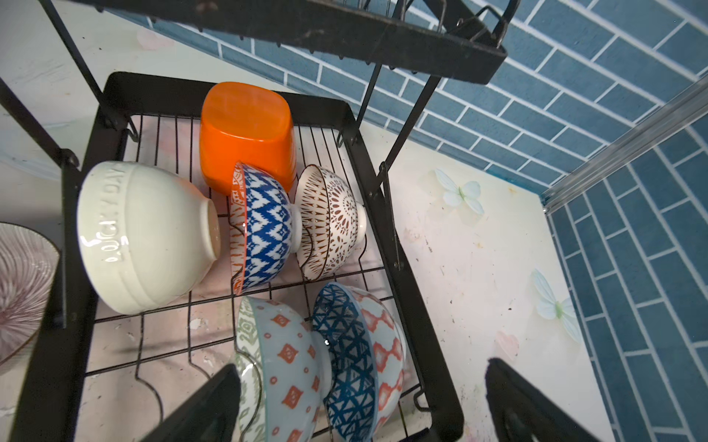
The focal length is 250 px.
To move the orange square bowl seen at <247, 120> farther from the frame's centre, would a right or left pan of the camera help? Answer: right
Which way, left or right, should you tell someone standing in front of the camera and facing it to turn so the dish rack seen at <141, 108> is straight ahead? Answer: right
